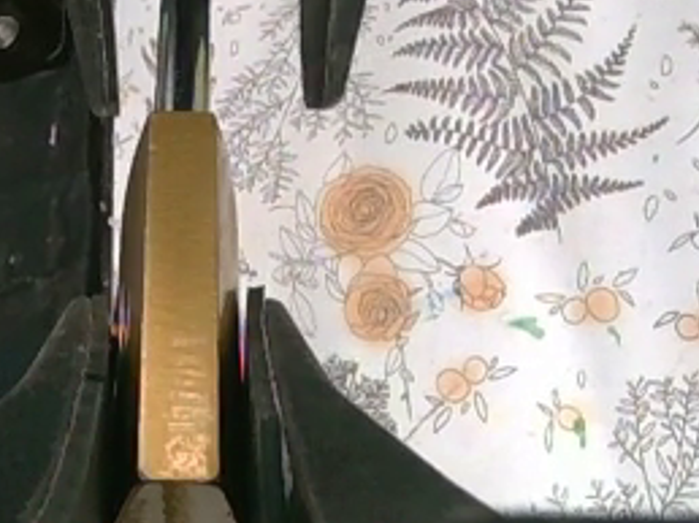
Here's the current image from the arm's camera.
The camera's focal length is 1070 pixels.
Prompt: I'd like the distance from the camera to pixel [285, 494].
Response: 9cm

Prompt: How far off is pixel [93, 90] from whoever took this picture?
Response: 19cm

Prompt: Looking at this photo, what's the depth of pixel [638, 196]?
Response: 41cm

